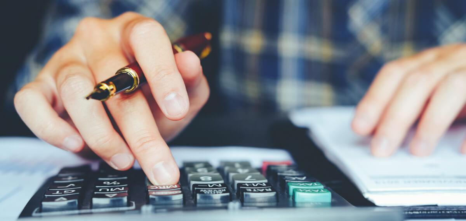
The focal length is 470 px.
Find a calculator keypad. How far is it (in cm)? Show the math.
Position in the image: (184, 191)
Endpoints: (44, 191), (338, 196)
Size in the image = sqrt((338 - 44)**2 + (196 - 191)**2) = 294 px
Real size ~ 13.6 cm
Depth = focal length * real size / size in the image = 470 * 13.6 / 294 = 21.7 cm
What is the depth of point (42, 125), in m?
0.247
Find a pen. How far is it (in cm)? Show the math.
Position in the image: (137, 75)
Endpoints: (86, 98), (211, 36)
Size in the image = sqrt((211 - 86)**2 + (98 - 36)**2) = 140 px
Real size ~ 7.0 cm
Depth = focal length * real size / size in the image = 470 * 7.0 / 140 = 23.5 cm
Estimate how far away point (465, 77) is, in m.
0.303
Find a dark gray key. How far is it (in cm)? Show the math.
Position in the image: (60, 203)
Endpoints: (40, 205), (77, 200)
Size in the image = sqrt((77 - 40)**2 + (205 - 200)**2) = 37 px
Real size ~ 1.6 cm
Depth = focal length * real size / size in the image = 470 * 1.6 / 37 = 20.3 cm
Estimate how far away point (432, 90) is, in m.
0.320
